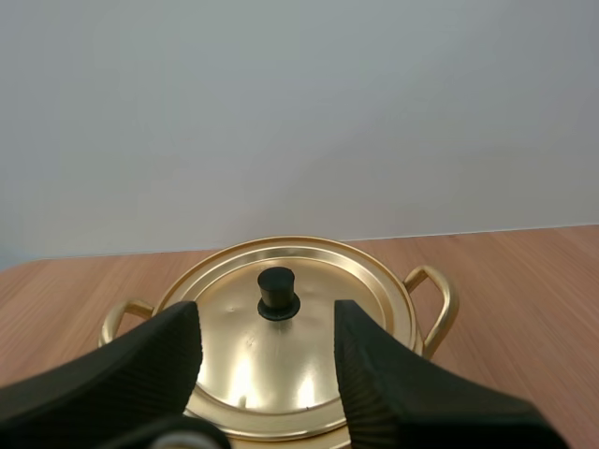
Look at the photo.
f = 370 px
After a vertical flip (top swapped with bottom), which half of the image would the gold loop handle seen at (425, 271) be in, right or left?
Right.

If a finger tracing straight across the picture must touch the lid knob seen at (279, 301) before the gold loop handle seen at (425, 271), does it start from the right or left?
Left.

